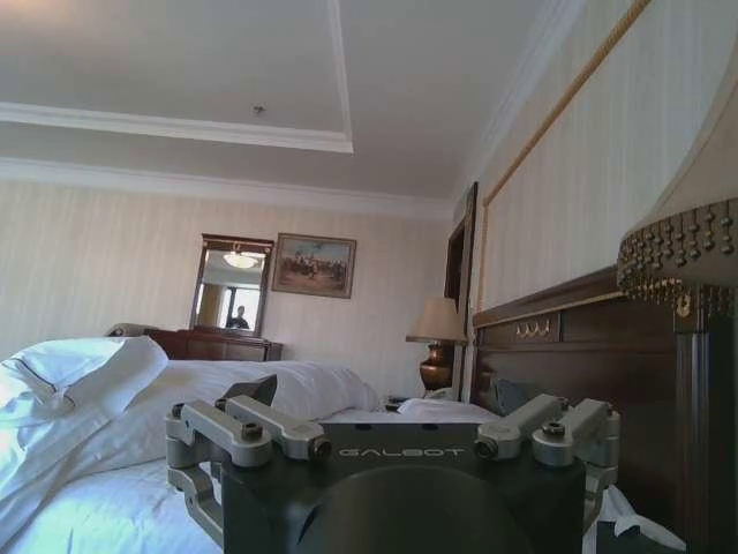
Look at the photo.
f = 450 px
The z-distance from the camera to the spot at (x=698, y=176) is 0.38 m.
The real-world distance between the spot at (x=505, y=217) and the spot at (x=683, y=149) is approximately 1.50 m.
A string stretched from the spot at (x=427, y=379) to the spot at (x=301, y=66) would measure 2.18 m.
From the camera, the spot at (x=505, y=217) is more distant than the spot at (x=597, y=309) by 1.26 m.
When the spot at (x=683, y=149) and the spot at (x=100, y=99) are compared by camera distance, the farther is the spot at (x=100, y=99).
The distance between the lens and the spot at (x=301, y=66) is 2.81 m.
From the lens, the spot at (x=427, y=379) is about 3.06 m away.
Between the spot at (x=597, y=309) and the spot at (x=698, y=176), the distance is 0.96 m.
